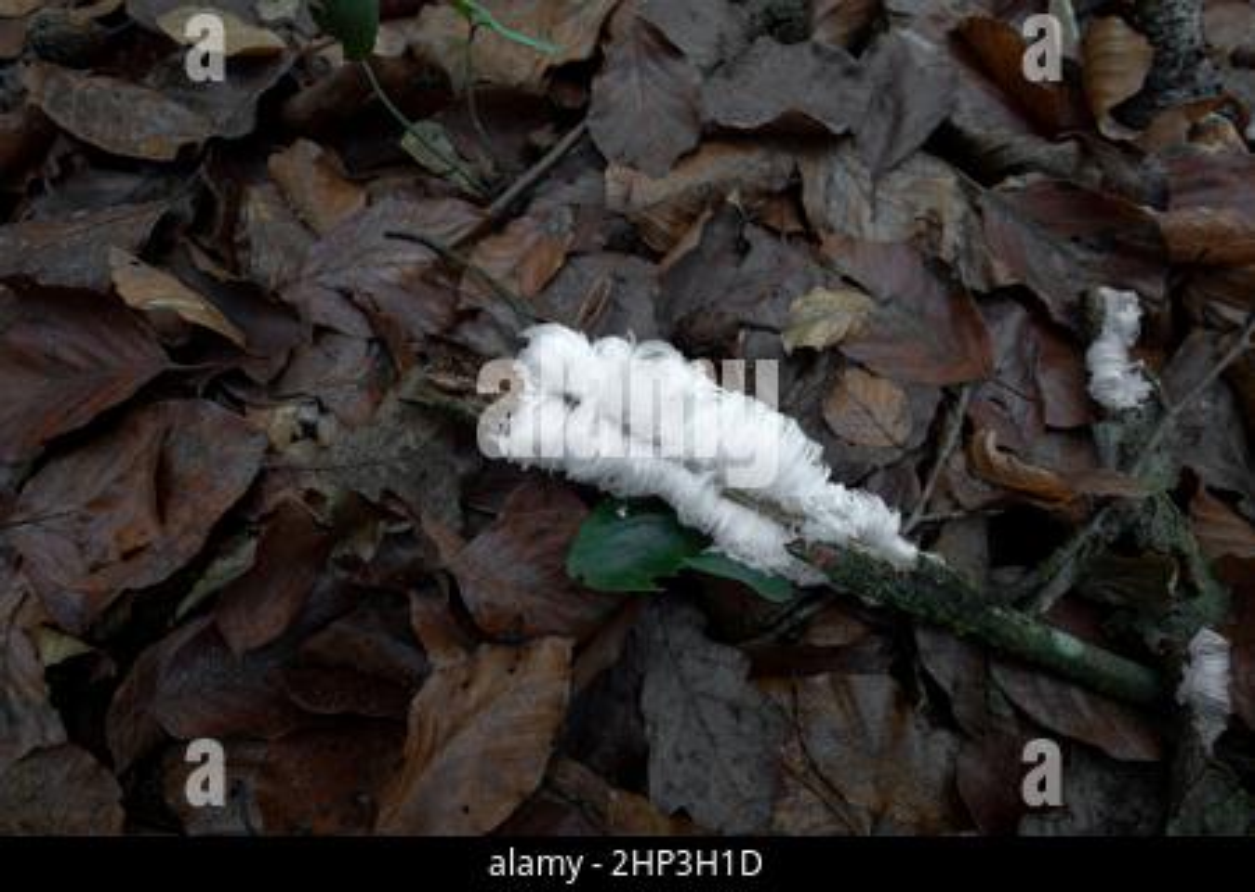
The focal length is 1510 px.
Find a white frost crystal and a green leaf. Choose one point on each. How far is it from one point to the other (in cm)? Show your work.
White frost crystal: at (681, 452), depth: about 44.3 cm
Green leaf: at (651, 553), depth: about 43.9 cm
Offset in the image plane: about 3.1 cm
Depth offset = 44.3 - 43.9 = 0.4 cm
Straight-line distance = sqrt(offset in the image plane^2 + depth offset^2) = sqrt(3.1^2 + 0.4^2) = 3.1 cm
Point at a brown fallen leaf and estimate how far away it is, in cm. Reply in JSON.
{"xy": [132, 505], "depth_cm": 46.0}
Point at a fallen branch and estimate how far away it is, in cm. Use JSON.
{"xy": [985, 623], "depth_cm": 45.0}
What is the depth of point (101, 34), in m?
0.554
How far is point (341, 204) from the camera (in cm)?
51.3
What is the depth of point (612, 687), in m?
0.449
